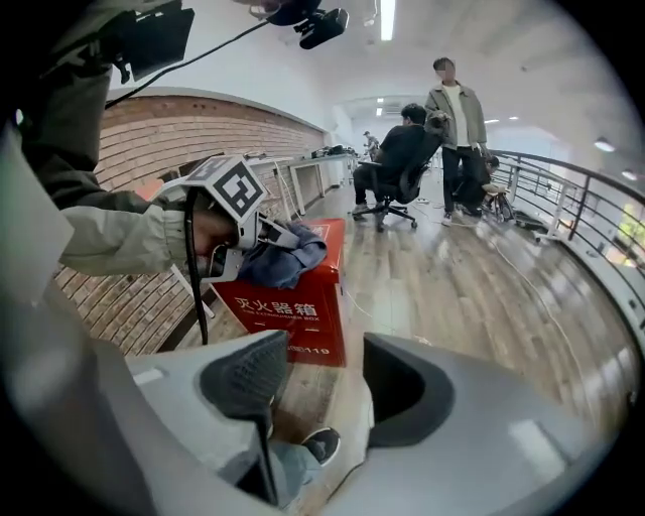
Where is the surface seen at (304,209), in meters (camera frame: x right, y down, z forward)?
(-0.309, -0.781, 2.393)

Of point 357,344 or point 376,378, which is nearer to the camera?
point 376,378

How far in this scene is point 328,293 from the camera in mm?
286

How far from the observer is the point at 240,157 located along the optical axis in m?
0.153

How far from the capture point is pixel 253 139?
4.054 ft

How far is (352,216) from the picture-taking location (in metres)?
1.911

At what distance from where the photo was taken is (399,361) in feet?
0.209

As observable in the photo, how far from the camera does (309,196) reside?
2600mm

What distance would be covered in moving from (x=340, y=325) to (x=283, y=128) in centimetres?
239.8

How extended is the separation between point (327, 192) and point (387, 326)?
10.671 feet

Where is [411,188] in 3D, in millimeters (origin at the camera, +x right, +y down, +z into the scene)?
(788, -614, 1191)

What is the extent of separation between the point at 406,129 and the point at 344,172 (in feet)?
10.947

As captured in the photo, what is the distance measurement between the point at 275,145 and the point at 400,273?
76.48 inches

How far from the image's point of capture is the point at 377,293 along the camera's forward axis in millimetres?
839

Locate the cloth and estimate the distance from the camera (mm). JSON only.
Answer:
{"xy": [282, 256], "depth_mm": 253}

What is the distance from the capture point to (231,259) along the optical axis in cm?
19.1

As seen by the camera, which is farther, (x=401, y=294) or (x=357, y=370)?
(x=401, y=294)

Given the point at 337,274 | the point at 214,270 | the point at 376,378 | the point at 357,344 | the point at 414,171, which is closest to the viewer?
the point at 376,378

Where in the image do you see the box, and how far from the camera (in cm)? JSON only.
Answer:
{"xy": [293, 301], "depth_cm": 31.6}
